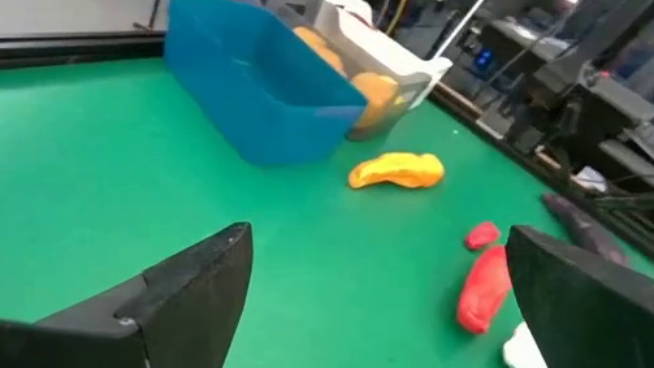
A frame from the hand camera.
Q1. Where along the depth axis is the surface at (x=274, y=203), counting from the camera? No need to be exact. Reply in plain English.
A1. The surface at (x=274, y=203) sits about 33 cm away.

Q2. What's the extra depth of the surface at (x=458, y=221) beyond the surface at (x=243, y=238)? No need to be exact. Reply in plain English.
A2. The surface at (x=458, y=221) is 35 cm farther back.

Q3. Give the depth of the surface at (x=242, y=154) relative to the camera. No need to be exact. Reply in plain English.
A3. Around 36 cm.

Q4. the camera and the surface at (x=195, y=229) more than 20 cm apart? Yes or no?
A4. yes

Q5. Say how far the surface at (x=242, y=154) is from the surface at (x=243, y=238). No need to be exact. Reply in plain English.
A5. Just about 26 cm.

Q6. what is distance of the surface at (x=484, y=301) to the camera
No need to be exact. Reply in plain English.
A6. Looks like 32 cm.

